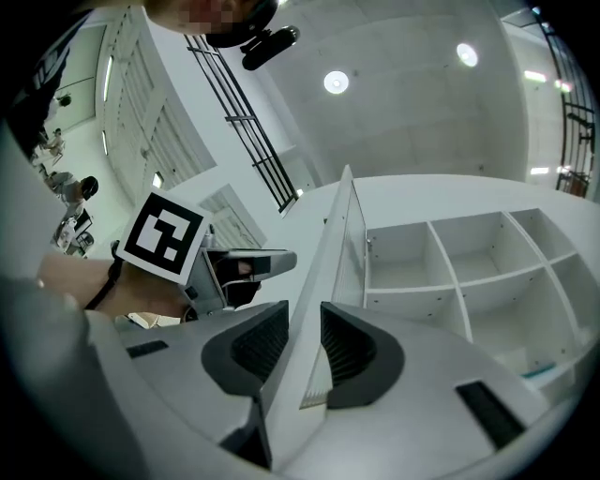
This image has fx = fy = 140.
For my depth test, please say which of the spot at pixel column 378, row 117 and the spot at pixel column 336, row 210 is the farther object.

spot at pixel column 378, row 117

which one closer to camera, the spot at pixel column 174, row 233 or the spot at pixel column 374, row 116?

spot at pixel column 174, row 233

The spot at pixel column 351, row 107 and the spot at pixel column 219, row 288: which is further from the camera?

spot at pixel column 351, row 107

